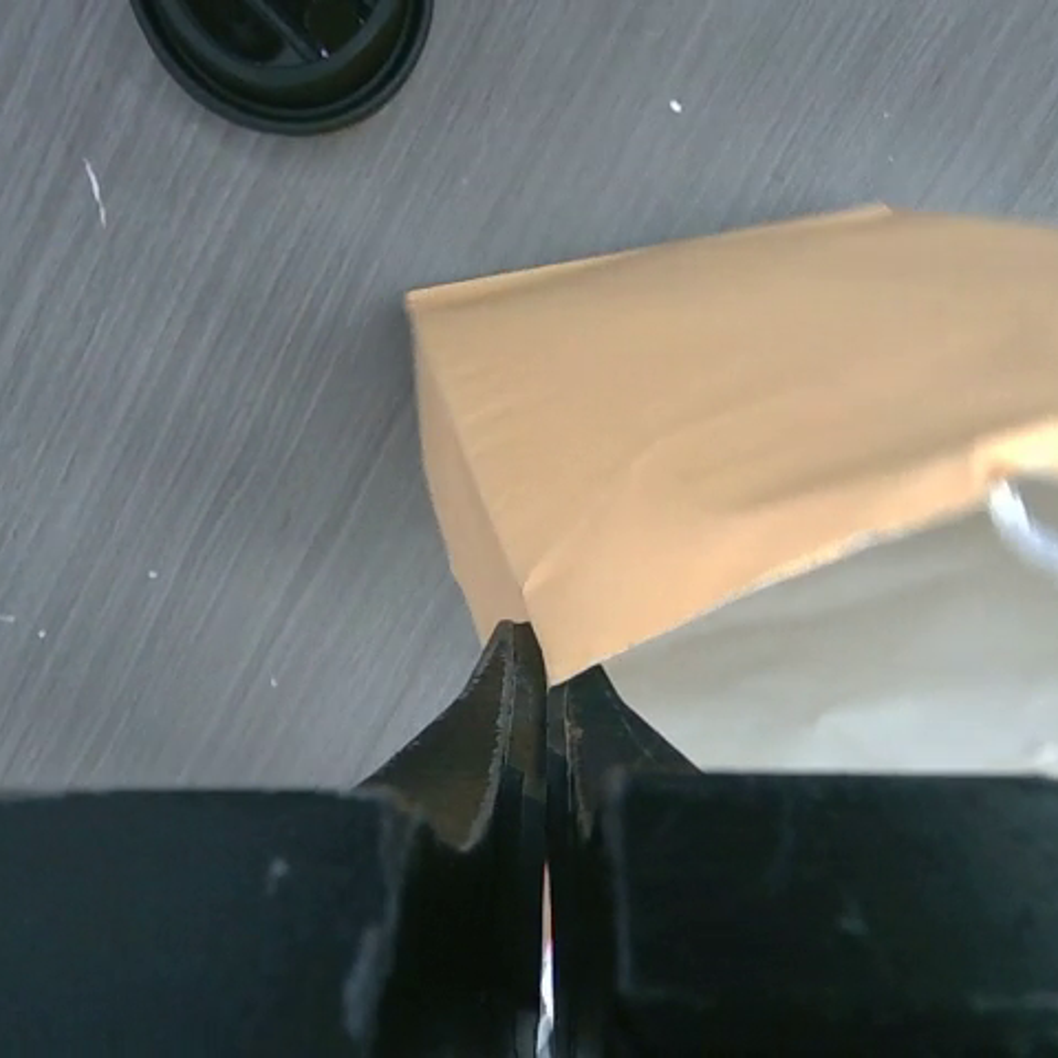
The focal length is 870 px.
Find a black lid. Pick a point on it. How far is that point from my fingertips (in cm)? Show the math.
Where the fingertips would meet: pixel (542, 640), depth ≈ 14.9 cm
Black lid: pixel (298, 67), depth ≈ 24.7 cm
Forward = object depth − fingertip depth = 24.7 − 14.9 = 9.8 cm
Right of the fingertips ≈ -7.3 cm
Down from the fingertips ≈ -15.3 cm
Distance = √(forward² + right² + down²) = √(9.8² + (-7.3)² + (-15.3)²) = 19.6 cm
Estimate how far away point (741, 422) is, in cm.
16.0
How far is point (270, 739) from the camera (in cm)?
41.1
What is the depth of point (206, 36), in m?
0.244
